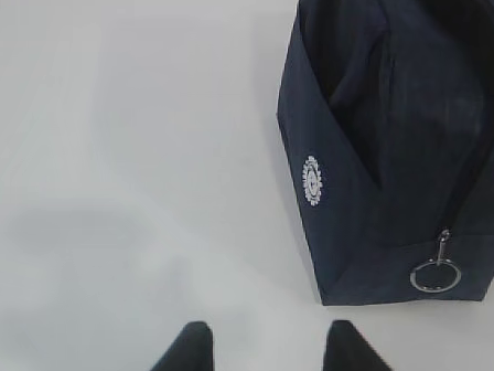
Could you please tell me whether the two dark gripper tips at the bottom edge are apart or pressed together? The two gripper tips are apart, with a gap between them.
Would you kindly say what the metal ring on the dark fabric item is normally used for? Hanging or attaching things
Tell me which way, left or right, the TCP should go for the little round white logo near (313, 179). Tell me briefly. The little round white logo near (313, 179)? right.
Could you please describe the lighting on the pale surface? The pale surface is brightly lit, with soft, faint shadows.
